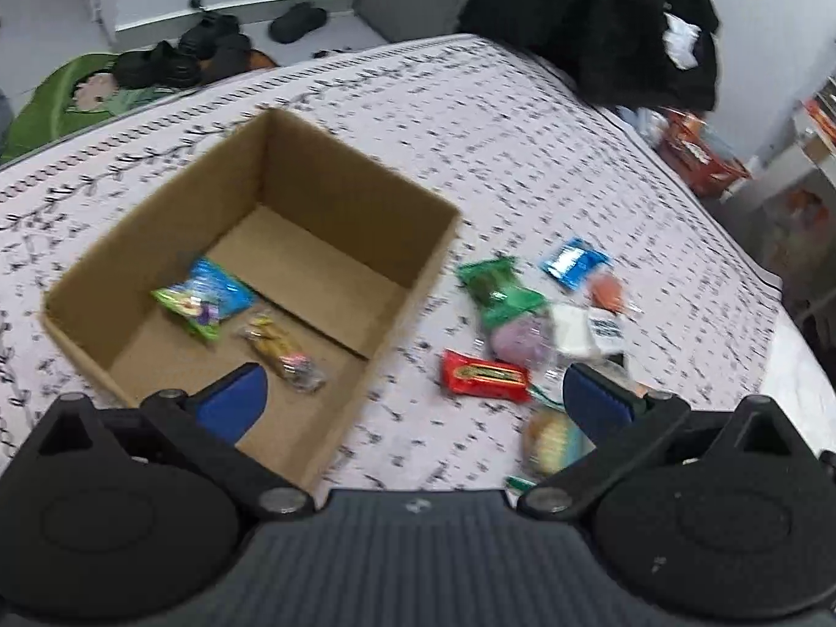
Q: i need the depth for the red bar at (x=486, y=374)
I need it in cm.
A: 30.1
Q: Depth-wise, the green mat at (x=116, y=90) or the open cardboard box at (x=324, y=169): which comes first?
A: open cardboard box
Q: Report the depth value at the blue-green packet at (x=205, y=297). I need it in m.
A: 0.261
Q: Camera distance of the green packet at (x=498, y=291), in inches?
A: 13.4
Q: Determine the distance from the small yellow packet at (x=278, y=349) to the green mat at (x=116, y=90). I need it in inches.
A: 42.3
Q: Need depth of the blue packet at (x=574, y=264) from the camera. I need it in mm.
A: 401
